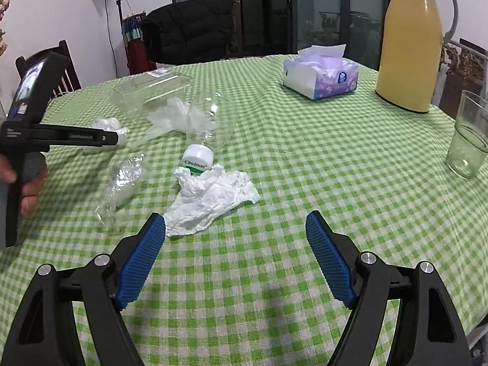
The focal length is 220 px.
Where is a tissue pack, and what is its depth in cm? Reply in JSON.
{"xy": [318, 73], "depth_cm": 34.2}
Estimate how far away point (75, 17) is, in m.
0.98
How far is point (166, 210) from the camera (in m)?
0.20
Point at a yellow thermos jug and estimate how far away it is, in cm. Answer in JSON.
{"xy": [418, 76], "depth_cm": 30.0}
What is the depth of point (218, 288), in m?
0.14
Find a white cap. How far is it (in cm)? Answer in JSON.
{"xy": [198, 156], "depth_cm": 22.1}
